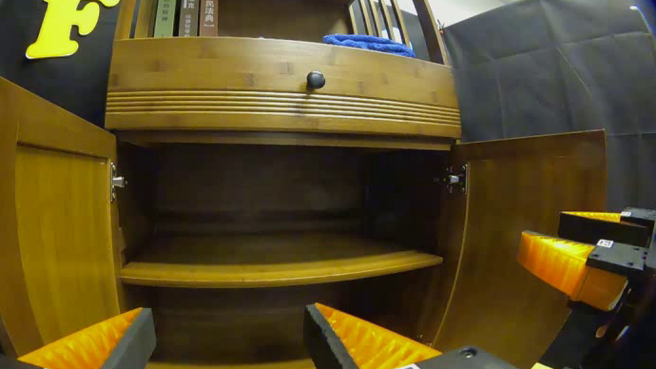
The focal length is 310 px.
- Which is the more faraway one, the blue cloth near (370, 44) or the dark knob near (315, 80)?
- The blue cloth
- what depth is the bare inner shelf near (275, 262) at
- 0.485 meters
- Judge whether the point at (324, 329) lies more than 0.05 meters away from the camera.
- Yes
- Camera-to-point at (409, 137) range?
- 0.467 meters
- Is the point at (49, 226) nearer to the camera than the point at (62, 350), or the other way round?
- The point at (62, 350)
